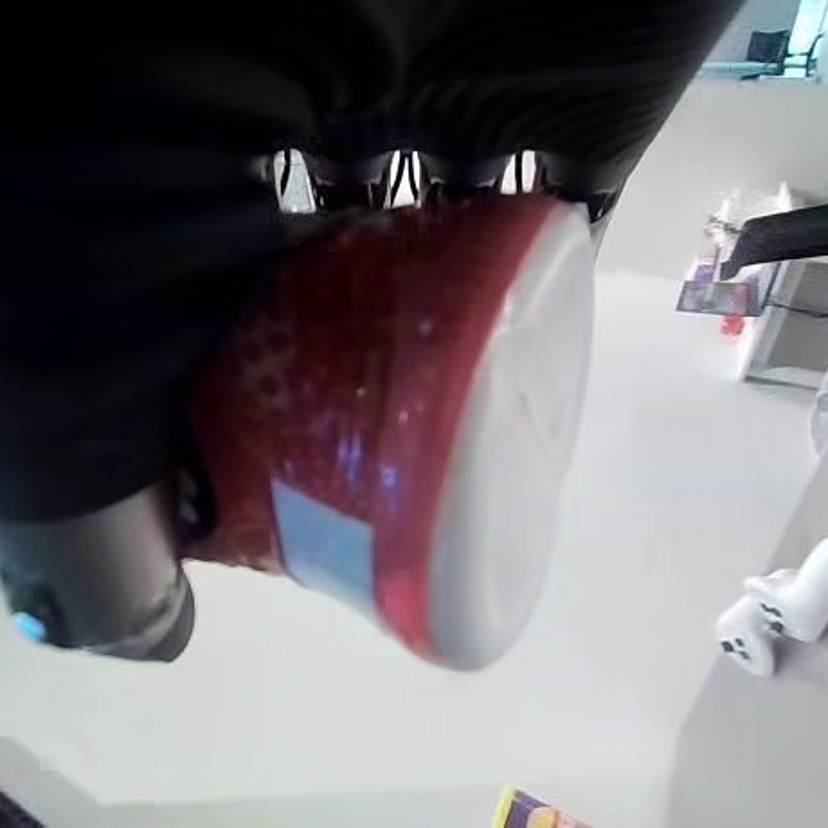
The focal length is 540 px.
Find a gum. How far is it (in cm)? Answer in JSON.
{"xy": [404, 452], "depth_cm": 6.3}
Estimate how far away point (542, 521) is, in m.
0.085
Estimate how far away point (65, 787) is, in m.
0.823
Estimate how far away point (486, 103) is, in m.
0.070
